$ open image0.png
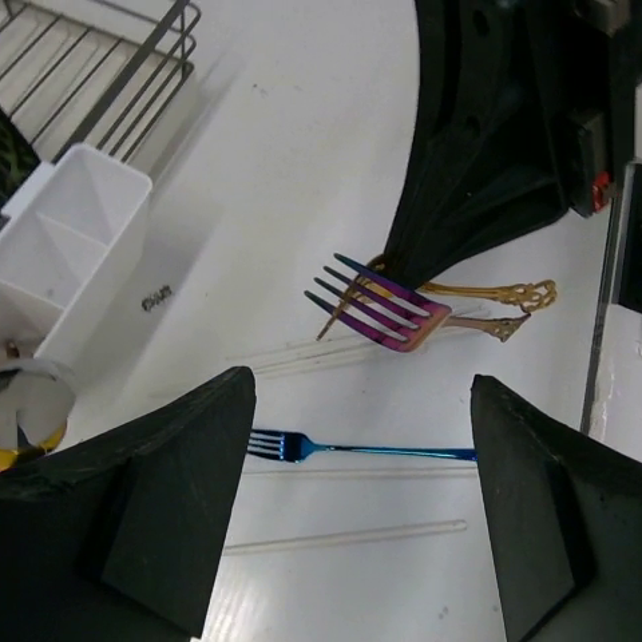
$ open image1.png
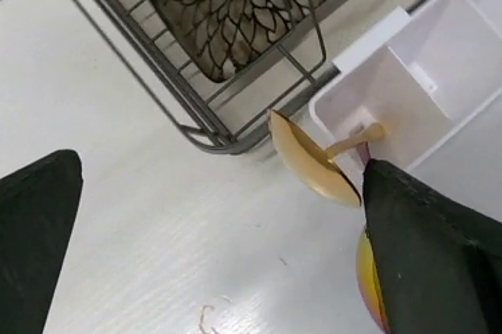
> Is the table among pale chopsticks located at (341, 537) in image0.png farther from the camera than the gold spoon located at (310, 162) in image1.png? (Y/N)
Y
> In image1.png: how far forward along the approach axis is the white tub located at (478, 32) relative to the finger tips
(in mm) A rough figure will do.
103
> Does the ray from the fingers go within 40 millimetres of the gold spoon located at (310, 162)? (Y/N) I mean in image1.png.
Y
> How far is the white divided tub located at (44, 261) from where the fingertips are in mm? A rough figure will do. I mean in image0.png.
272
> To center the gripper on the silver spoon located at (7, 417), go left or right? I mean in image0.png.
left
